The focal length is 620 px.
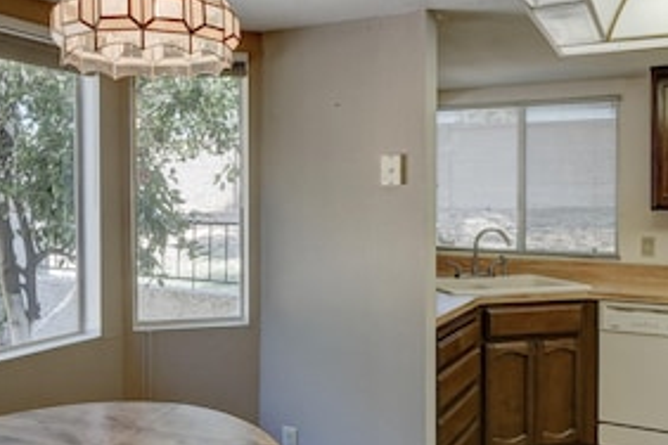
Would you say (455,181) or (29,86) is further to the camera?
(455,181)

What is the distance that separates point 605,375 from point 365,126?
1.94 meters

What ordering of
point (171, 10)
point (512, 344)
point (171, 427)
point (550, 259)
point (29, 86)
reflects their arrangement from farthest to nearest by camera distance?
point (550, 259)
point (512, 344)
point (29, 86)
point (171, 427)
point (171, 10)

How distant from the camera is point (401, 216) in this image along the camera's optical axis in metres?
2.51

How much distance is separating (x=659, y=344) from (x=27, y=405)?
2.96 metres

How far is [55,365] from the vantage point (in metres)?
2.30

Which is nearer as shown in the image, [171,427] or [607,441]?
[171,427]

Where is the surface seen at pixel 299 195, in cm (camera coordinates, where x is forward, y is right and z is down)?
(272, -16, -13)

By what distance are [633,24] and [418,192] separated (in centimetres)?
138

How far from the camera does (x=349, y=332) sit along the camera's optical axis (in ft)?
8.64

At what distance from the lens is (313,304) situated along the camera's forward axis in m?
2.70

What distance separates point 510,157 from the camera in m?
4.02

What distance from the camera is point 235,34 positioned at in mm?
1352

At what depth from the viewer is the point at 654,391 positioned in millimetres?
3260

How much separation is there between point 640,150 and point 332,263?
2.17 meters

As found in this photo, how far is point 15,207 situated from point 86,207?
0.89 feet

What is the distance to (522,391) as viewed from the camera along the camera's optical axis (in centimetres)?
329

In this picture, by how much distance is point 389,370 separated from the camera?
255cm

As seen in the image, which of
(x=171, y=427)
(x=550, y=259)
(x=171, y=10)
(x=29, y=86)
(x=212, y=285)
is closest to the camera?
(x=171, y=10)

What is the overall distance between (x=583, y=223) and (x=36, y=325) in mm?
3111

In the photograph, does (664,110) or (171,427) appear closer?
(171,427)

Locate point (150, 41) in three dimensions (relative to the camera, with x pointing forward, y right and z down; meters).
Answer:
(1.28, -0.40, -0.39)

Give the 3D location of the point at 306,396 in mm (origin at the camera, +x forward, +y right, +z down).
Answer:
(2735, -128, 758)
